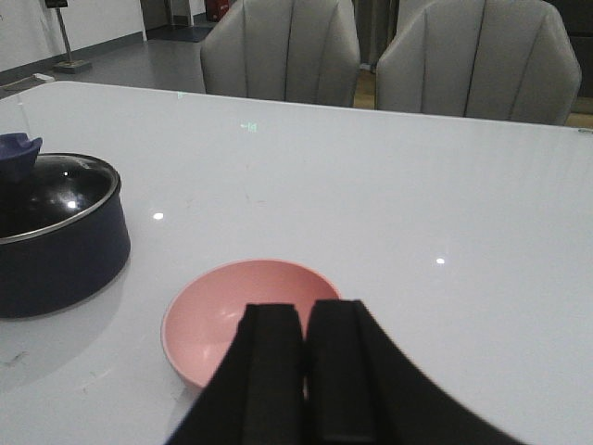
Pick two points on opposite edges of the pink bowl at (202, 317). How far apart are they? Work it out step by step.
Actual size ≈ 13.4 cm
Edges: (165, 351), (313, 271)
Apparent size = √((313 − 165)² + (351 − 271)²) = 168 px
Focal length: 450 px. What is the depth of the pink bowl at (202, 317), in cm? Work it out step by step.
Depth = focal length × actual size ÷ apparent size = 450 × 13.4 ÷ 168 = 35.9 cm
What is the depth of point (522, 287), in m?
0.444
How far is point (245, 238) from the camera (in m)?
0.520
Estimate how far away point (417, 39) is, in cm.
116.3
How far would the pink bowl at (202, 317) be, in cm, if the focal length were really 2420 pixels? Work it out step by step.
Depth = focal length × actual size ÷ apparent size = 2420 × 13.4 ÷ 168 = 193.0 cm
